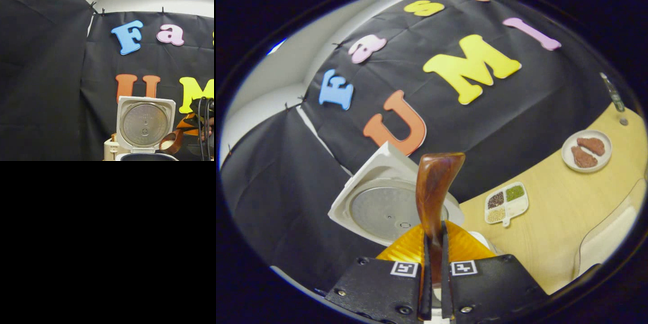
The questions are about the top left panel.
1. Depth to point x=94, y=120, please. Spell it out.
One hundred five centimetres
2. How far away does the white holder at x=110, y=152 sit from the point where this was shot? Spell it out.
Sixty-four centimetres
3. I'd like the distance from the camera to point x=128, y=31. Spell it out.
One hundred twenty-one centimetres
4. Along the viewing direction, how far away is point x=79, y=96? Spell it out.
One hundred eleven centimetres
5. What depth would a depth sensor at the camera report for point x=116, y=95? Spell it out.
One hundred eight centimetres
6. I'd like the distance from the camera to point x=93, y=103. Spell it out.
One hundred seven centimetres
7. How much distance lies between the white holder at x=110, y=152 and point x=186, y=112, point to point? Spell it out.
Sixty-two centimetres
